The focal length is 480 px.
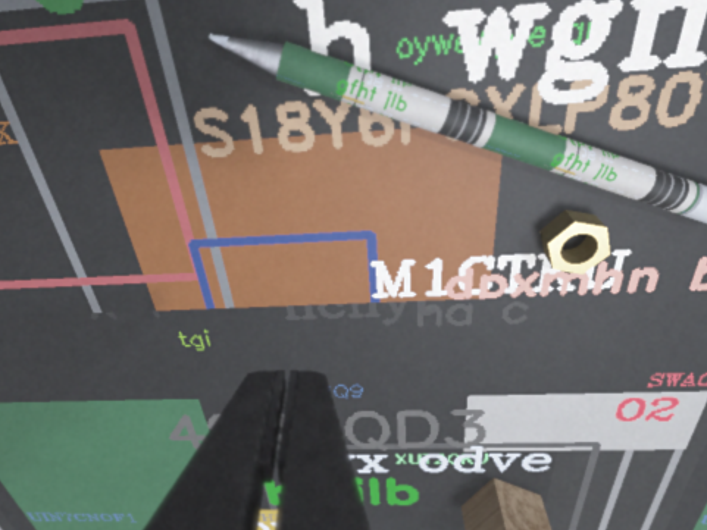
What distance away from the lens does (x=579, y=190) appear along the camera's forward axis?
142 millimetres

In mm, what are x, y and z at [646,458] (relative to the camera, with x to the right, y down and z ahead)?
(121, 80, 205)

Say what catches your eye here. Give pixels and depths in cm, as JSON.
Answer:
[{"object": "nut", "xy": [581, 253], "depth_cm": 14.9}, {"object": "pen", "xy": [487, 129], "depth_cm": 12.4}]

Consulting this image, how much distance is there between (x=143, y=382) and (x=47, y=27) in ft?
0.422

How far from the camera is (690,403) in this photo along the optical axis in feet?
0.614

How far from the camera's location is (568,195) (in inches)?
5.64

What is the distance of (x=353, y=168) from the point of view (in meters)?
0.140

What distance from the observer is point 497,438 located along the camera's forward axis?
20.1 centimetres

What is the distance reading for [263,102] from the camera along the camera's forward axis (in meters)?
0.130

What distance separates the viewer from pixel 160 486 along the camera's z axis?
8.96 inches

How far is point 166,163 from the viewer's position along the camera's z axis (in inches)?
5.54

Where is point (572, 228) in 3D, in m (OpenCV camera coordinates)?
(0.062, -0.011, 0.139)
